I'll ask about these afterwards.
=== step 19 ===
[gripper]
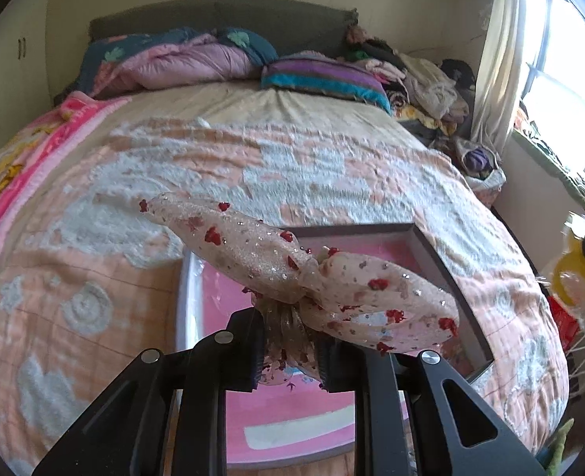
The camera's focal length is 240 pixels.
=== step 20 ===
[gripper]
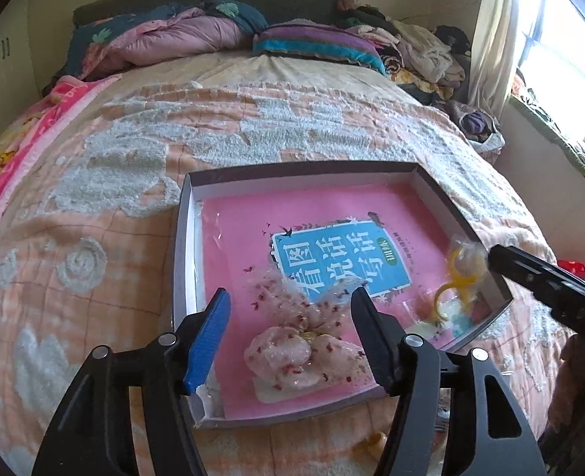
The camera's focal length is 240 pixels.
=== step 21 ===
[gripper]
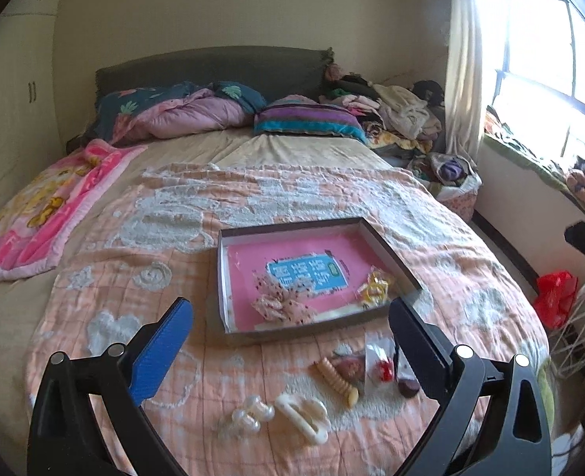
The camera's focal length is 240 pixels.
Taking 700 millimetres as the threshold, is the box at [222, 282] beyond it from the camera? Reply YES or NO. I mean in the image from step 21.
NO
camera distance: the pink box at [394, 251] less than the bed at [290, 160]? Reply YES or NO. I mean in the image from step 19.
YES
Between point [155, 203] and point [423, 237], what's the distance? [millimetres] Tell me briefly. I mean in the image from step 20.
Approximately 311 millimetres.
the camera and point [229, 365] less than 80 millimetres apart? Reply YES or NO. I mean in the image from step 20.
NO
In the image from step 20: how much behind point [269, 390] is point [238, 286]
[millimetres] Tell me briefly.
Depth difference is 50 millimetres.
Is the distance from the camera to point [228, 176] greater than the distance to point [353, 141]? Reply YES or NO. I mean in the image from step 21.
NO
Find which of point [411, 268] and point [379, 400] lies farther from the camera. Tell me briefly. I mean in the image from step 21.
Point [411, 268] is farther.
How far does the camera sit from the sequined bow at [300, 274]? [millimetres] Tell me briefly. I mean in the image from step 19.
About 84 millimetres from the camera.
